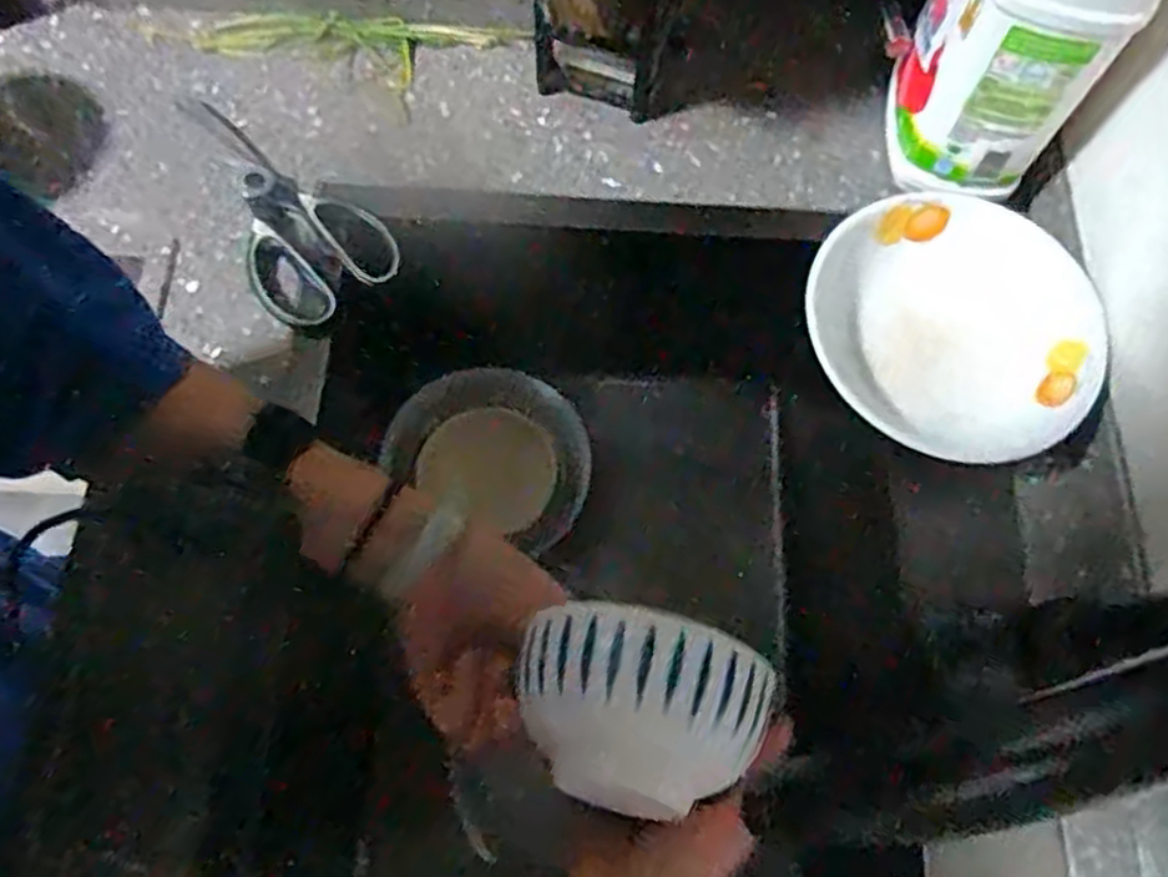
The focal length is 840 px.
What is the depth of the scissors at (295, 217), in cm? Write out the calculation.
Edges: (179, 108), (401, 260)
True size across the view ≈ 17.7 cm
Size in pixels = √((401 − 179)² + (260 − 108)²) = 269 px
Depth = focal length × true size ÷ size in pixels = 840 × 17.7 ÷ 269 = 55.3 cm
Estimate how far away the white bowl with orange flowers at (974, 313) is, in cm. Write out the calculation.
Edges: (806, 326), (1108, 326)
True size across the view ≈ 18.7 cm
Size in pixels = 1108 − 806 = 302 px
Depth = focal length × true size ÷ size in pixels = 840 × 18.7 ÷ 302 = 52.0 cm
